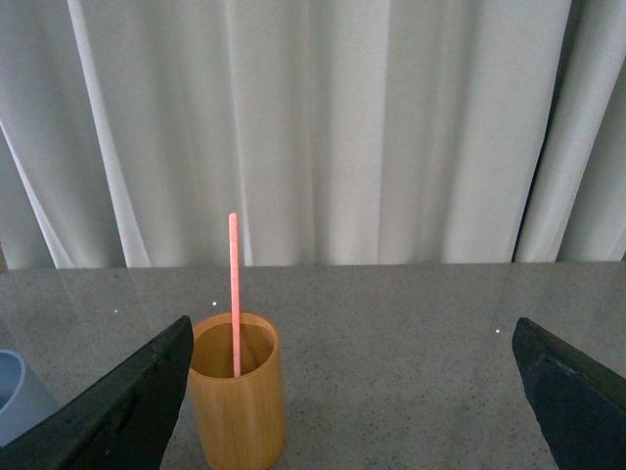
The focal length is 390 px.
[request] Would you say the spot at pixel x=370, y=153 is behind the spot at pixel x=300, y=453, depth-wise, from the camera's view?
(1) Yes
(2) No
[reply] (1) Yes
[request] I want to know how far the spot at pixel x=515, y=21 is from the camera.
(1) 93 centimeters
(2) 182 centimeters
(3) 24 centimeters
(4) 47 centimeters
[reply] (4) 47 centimeters
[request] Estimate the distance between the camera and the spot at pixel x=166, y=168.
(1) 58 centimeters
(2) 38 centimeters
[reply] (1) 58 centimeters
